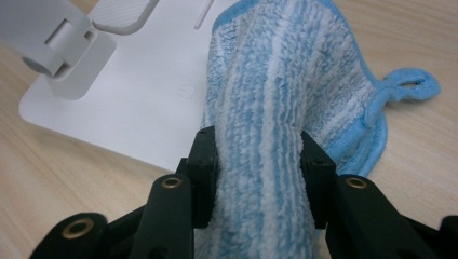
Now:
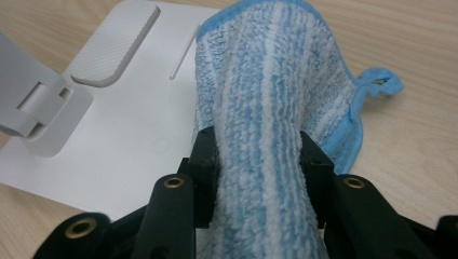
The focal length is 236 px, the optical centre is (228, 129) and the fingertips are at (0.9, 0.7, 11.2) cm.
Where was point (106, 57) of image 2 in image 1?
[129, 3]
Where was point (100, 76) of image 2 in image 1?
[123, 22]
